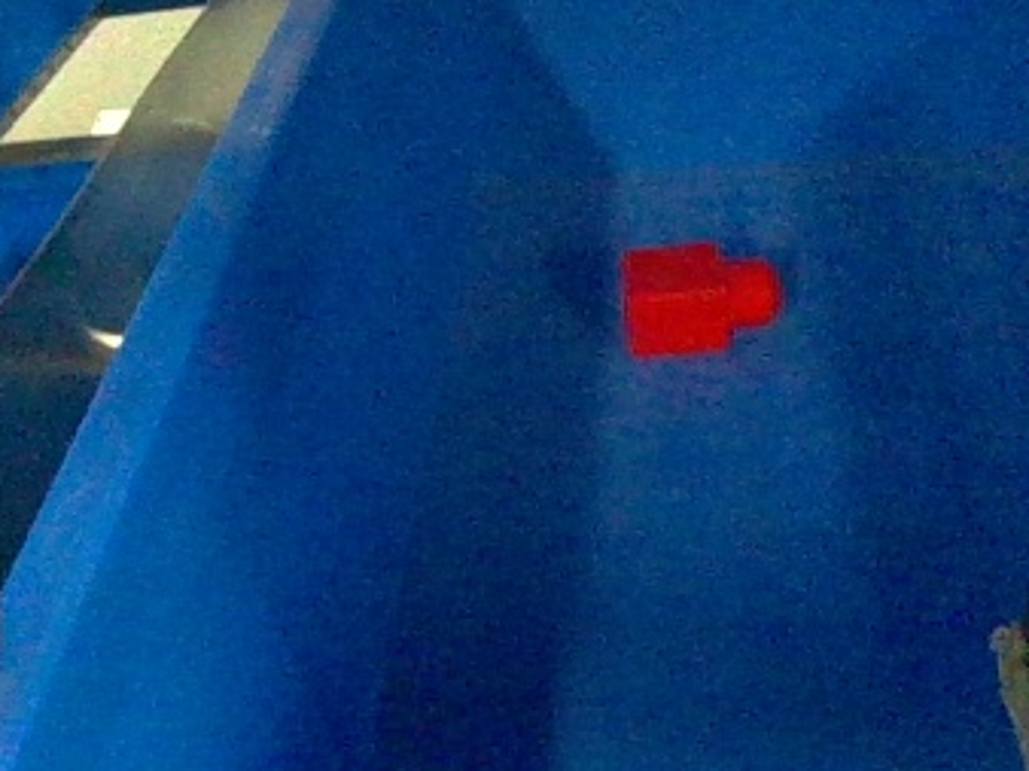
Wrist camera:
The length of the red block near [701, 297] is what? Answer in mm. Roughly is fine. Digits only.
62

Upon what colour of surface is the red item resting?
The red item is resting on a blue surface.

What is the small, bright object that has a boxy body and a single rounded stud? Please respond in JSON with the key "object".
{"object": "toy building brick"}

At what distance from the camera does the red block near [701, 297] appear? Answer in mm. Roughly is fine. Digits only.
459

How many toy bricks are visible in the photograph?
One toy brick.

The red block near [701, 297]: how wide? Answer in mm. Roughly is fine. Digits only.
44

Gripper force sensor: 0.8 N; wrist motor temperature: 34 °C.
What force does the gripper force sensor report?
The gripper force sensor reports 0.8 N.

